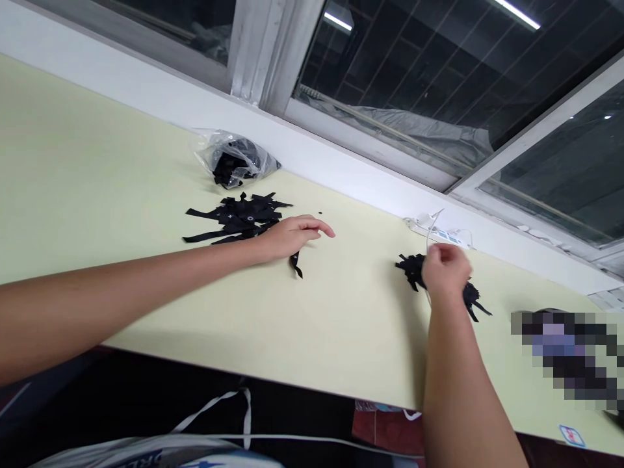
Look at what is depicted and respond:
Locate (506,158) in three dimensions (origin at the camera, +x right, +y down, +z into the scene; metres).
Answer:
(0.565, -0.290, 0.528)

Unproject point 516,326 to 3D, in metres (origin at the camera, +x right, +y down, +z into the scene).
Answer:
(0.495, 0.298, 0.444)

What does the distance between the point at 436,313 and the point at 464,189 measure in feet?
1.969

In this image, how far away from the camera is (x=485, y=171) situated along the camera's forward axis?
0.579 m

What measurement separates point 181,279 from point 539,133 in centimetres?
87.1

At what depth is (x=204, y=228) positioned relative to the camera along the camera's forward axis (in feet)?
1.178

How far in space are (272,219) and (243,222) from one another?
5.4cm

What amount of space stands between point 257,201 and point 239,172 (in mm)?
82

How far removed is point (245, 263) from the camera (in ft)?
0.890

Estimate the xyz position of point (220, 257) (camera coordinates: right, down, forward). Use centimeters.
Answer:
(-10.0, 3.5, 25.2)

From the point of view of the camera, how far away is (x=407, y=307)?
36.2 cm

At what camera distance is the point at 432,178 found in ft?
2.161

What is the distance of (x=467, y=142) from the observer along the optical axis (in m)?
0.694

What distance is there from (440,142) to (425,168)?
0.776 feet

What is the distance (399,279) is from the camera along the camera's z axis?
0.421m

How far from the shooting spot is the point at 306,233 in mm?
307

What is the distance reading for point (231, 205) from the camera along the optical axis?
41.3cm

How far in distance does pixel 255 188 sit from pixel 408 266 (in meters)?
0.432
